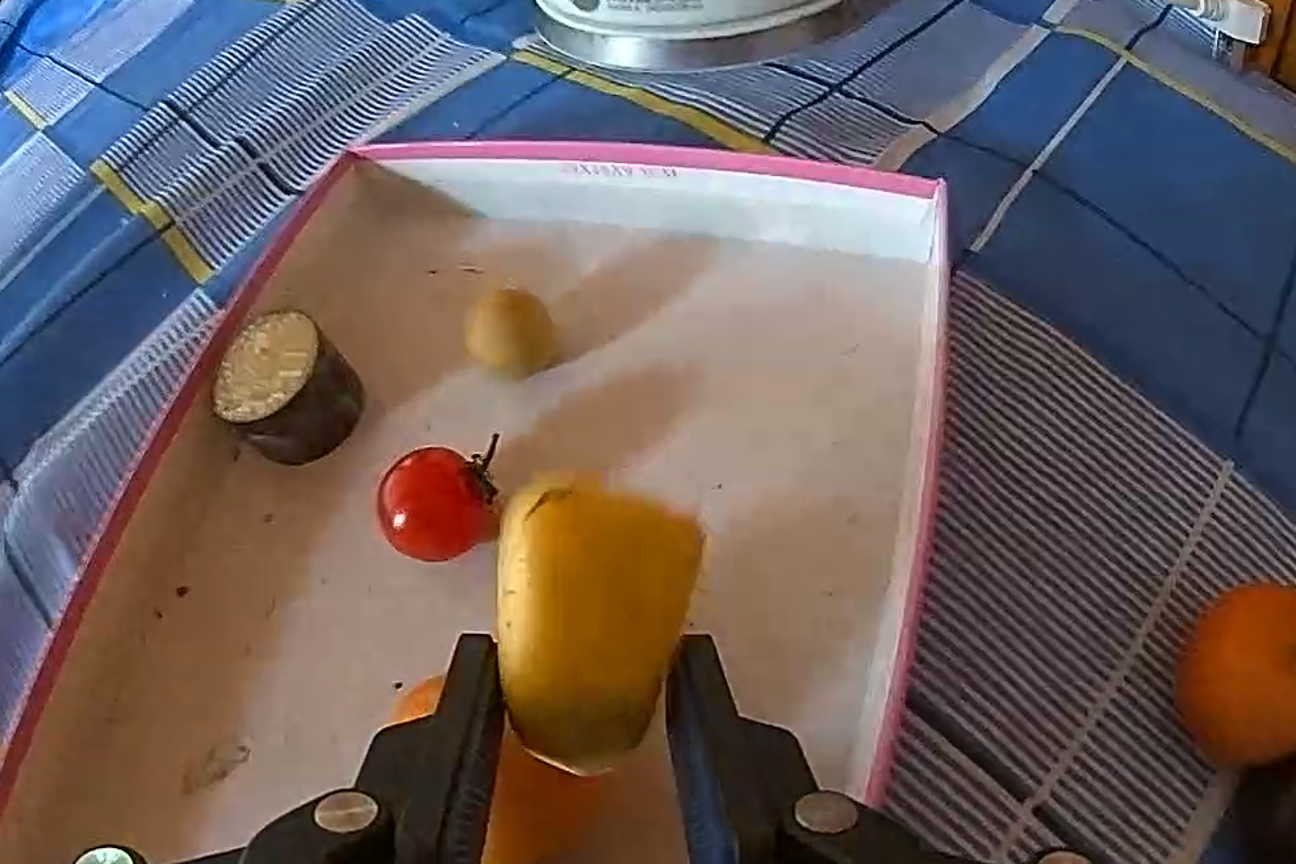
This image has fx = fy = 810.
To centre the tangerine at pixel x=1261, y=648 in a zoomed-in view, which direction should the view window pan, right or left?
right
Suppose a pointer is wrongly resting on the yellow pepper-like fruit at pixel x=597, y=571 instead of the tangerine at pixel x=1261, y=648. To fix it, should it slide left or right in the picture?
right
